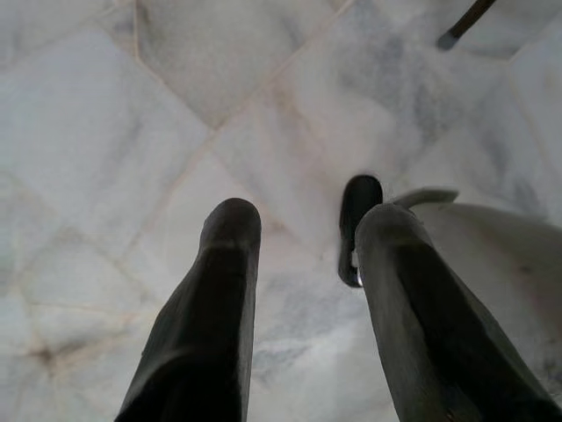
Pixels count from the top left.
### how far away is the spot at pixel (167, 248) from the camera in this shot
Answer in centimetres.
62 centimetres

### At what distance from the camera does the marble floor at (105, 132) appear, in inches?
23 inches

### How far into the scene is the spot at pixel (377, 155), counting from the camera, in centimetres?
61 centimetres

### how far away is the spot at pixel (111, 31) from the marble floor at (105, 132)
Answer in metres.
0.16 metres

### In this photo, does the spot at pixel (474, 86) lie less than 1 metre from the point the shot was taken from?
yes

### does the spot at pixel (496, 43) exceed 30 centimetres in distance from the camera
yes

